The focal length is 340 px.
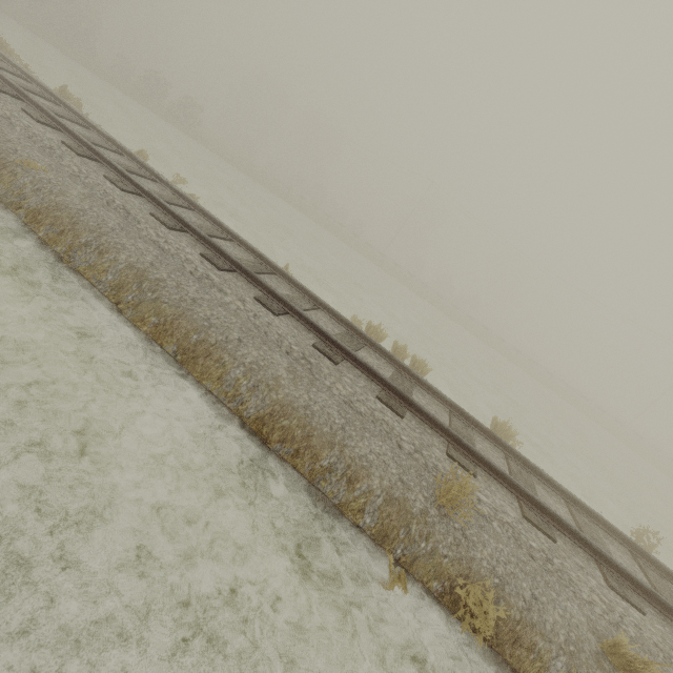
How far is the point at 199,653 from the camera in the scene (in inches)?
109

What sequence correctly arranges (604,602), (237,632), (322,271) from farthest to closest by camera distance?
(322,271) > (604,602) > (237,632)

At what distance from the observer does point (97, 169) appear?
23.1ft

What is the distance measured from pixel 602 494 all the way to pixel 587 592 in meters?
12.4

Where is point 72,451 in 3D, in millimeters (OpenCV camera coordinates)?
(-2745, 1195, 3492)

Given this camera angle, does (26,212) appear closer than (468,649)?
No

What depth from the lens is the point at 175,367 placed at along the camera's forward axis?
462cm

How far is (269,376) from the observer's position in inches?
187

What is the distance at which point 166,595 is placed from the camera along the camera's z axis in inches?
116

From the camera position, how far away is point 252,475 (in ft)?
13.7

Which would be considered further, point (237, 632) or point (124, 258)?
point (124, 258)

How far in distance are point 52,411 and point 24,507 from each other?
1.14 m

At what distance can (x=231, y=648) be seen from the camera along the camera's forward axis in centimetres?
292

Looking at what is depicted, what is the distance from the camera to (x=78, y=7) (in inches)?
1348

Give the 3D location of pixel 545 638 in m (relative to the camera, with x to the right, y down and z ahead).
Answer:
(2.34, 3.38, 3.77)

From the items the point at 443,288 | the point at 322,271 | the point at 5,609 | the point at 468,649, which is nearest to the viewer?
the point at 5,609

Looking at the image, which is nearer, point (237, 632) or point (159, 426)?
point (237, 632)

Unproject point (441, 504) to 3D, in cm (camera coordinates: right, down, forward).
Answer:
(137, 220, 442)

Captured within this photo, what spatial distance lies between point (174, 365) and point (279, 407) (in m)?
1.58

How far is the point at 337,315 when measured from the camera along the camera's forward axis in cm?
779
